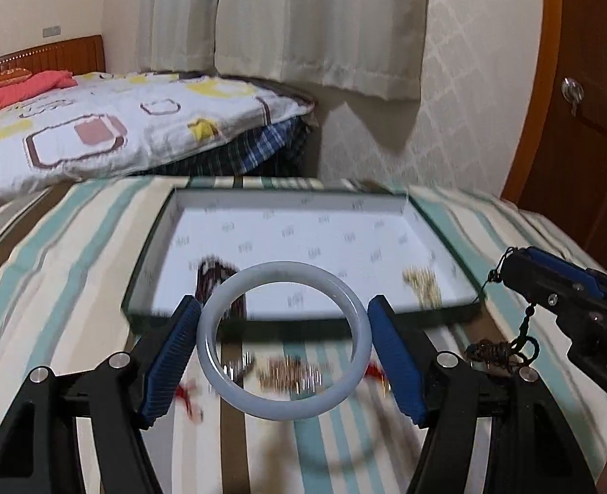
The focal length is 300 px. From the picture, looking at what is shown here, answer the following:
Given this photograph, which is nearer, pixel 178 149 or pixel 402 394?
pixel 402 394

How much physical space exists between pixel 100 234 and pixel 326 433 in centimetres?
32.6

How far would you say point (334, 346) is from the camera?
0.238 m

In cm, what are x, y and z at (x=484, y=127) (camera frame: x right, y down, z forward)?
(54.4, -33.8, 71.6)

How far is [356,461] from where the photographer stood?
0.160m

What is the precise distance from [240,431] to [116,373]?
140 millimetres

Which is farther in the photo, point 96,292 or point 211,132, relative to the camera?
point 211,132

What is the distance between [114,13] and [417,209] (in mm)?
2635

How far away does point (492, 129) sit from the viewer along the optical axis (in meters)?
0.703

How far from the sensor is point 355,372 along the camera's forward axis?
105mm

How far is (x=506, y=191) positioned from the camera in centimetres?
75.3

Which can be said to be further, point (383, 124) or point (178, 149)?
point (383, 124)

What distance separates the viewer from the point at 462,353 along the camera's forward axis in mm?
238

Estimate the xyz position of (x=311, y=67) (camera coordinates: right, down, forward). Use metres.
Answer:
(0.032, -0.583, 0.855)

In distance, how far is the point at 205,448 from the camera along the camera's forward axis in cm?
15.5

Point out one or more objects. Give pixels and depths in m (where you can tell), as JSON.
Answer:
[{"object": "tassel", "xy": [497, 352]}, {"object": "pale jade bangle", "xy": [237, 391]}, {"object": "striped cloth", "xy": [42, 301], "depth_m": 0.209}, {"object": "green tray", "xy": [310, 325], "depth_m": 0.223}, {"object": "gold chain", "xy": [290, 374]}, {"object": "bed", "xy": [67, 140], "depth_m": 0.487}]

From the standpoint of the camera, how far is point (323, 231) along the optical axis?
37.0cm

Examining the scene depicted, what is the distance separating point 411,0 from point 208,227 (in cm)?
81.7
